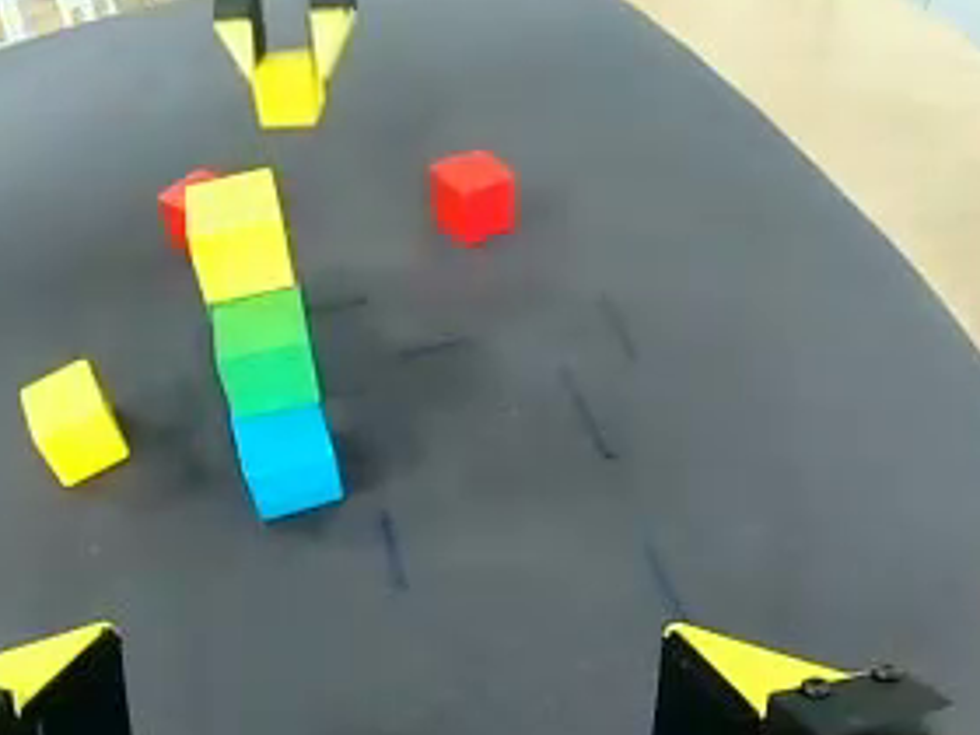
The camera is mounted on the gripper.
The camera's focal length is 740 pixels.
[request] Test: the green cube at x=267, y=369 width greater than 67 millimetres?
[reply] no
[request] Estimate the blue cube at x=292, y=463's real width, not how big it looks in the image. (Unit: millimeters) Tell me briefly.
[reply] To fit around the blue cube at x=292, y=463, the fingers should spread 31 millimetres.
[request] How far into the scene is the green cube at x=267, y=369, counting from the camera? (Unit: millimeters) Tell me briefly.
[reply] Relative to the camera, the green cube at x=267, y=369 sits at a depth of 227 millimetres.
